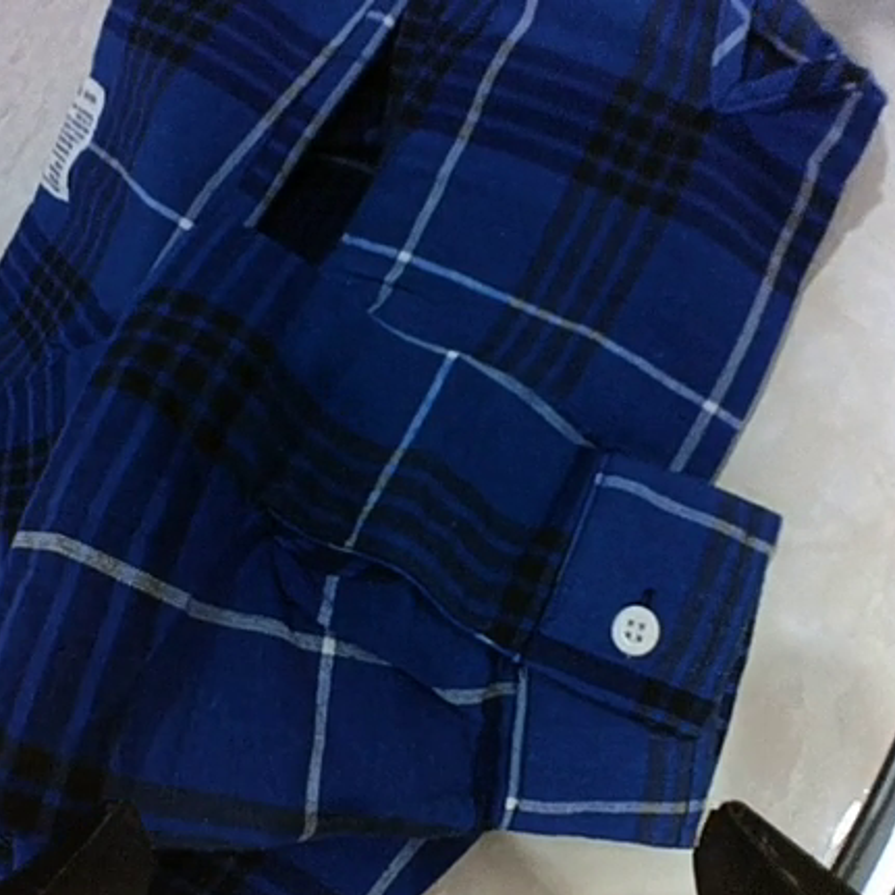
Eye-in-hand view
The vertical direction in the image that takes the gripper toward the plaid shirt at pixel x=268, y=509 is up.
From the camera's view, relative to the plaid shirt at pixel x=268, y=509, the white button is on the right.
